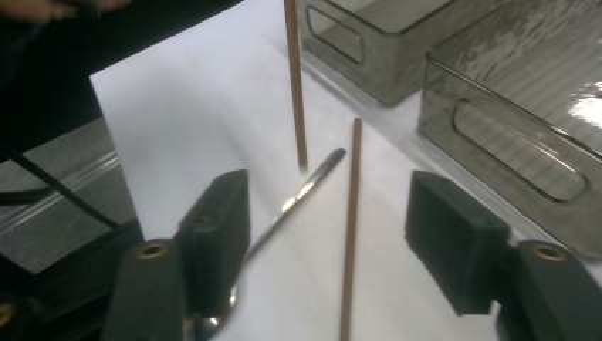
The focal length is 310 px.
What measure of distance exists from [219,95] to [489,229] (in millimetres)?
317

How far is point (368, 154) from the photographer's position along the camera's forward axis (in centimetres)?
26.2

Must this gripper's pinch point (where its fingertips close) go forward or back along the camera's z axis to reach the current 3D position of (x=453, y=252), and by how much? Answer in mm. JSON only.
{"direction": "back", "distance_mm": 35}

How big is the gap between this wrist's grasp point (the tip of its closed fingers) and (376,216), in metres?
0.130

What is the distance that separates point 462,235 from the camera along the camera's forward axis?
0.073 meters

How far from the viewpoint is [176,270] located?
6.2 centimetres

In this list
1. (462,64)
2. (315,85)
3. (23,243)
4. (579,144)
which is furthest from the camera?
(23,243)

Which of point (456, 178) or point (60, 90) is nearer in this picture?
point (456, 178)

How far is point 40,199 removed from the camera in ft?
3.773

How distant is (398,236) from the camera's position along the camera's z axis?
8.58 inches

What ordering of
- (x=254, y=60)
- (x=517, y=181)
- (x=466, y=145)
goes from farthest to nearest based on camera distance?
(x=254, y=60) → (x=466, y=145) → (x=517, y=181)

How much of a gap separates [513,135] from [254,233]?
21.8cm

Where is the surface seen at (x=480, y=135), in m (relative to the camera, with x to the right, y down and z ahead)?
(0.146, -0.028, 0.248)

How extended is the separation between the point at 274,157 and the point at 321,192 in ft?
0.190

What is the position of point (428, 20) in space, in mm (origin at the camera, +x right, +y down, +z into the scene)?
(94, -111, 227)

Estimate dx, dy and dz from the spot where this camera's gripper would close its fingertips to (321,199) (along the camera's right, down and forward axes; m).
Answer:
(0.008, 0.017, 0.134)

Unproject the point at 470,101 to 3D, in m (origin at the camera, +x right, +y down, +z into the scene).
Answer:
(0.106, -0.043, 0.192)

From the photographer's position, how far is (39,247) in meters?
1.038

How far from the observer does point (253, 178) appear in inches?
10.63

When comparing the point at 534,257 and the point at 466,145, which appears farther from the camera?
the point at 466,145

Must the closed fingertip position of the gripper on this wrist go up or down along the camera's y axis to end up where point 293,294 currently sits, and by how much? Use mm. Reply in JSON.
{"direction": "down", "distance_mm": 78}

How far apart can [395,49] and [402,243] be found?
0.470 ft

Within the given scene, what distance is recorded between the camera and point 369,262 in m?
0.212

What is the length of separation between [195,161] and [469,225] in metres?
0.263

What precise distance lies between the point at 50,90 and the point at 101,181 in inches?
14.12

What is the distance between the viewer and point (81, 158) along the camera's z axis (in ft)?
4.069

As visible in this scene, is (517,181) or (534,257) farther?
(517,181)
